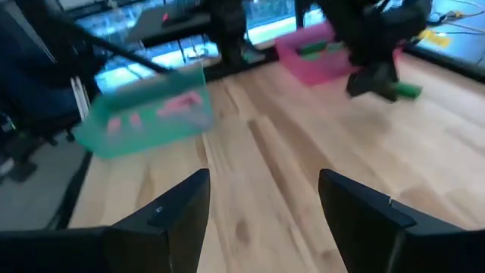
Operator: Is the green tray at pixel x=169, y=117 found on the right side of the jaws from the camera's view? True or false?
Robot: False
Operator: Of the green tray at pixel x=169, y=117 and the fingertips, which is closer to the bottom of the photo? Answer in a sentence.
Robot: The fingertips are nearer the bottom of the photo than the green tray at pixel x=169, y=117.
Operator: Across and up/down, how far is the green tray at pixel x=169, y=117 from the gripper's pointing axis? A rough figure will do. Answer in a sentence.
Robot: You'd move 16 cm to the left and 7 cm down.
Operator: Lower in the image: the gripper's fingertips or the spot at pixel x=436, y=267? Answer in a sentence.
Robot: In the image, the spot at pixel x=436, y=267 appears lower than the gripper's fingertips.
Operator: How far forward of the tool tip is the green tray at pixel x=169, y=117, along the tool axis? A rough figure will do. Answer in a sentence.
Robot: It's 34 cm.
